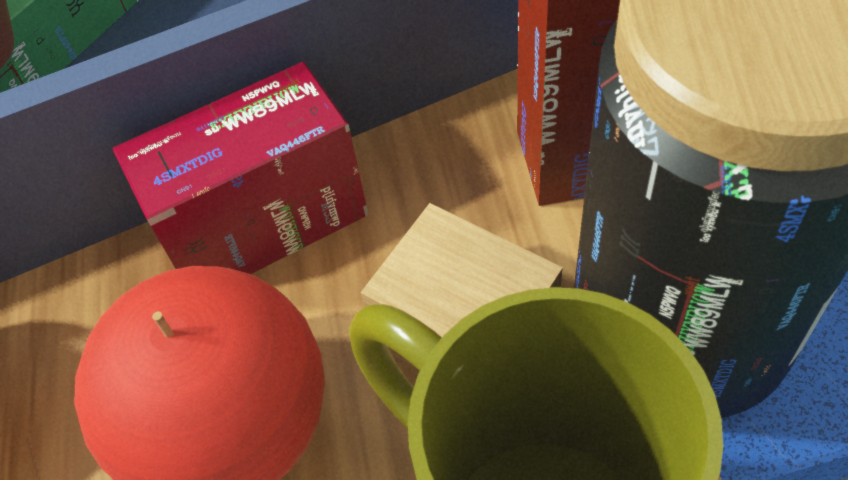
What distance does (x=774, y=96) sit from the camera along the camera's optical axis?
18.1cm

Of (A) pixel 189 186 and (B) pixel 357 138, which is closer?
(A) pixel 189 186

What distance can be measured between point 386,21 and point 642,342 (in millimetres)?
171

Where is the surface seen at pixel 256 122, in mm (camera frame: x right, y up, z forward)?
(-56, 40, 308)

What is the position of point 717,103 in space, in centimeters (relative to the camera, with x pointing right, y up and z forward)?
(5.8, 2.7, 18.1)

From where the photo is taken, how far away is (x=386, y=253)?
33.9 centimetres

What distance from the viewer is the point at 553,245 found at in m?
0.336

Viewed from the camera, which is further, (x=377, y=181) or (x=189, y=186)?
(x=377, y=181)

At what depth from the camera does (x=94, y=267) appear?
13.63 inches

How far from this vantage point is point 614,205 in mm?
227

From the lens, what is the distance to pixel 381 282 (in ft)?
0.940

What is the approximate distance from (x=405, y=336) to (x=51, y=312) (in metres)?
0.174

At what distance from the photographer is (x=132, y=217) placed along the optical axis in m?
0.351

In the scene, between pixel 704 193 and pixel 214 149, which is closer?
pixel 704 193

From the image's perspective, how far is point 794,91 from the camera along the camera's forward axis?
0.182m

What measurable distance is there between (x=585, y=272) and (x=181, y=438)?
0.123 m

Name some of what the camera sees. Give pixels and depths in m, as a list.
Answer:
- mug (545, 391): 0.256 m

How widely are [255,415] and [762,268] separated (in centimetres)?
13.6
